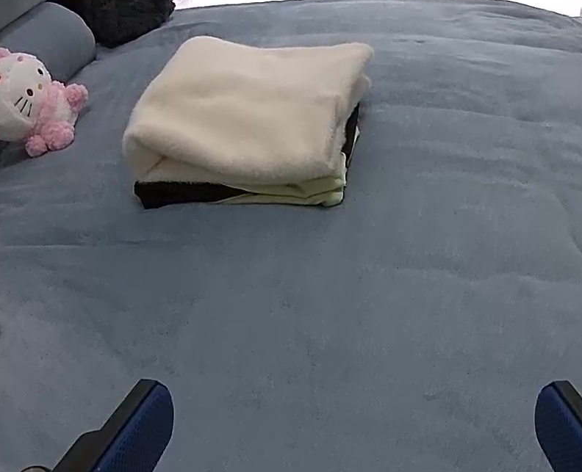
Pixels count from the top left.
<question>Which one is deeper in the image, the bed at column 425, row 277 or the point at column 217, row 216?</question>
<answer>The point at column 217, row 216 is further.</answer>
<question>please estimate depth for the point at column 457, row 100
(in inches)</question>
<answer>Looks like 28.8 in.</answer>
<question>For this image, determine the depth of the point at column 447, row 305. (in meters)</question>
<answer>Estimated at 0.410 m.</answer>
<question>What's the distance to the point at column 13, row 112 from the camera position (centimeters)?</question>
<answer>I'd estimate 73.2 cm.</answer>
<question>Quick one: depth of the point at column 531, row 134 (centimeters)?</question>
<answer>The camera is 63.7 cm from the point at column 531, row 134.</answer>
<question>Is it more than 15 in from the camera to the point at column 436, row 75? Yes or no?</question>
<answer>yes</answer>
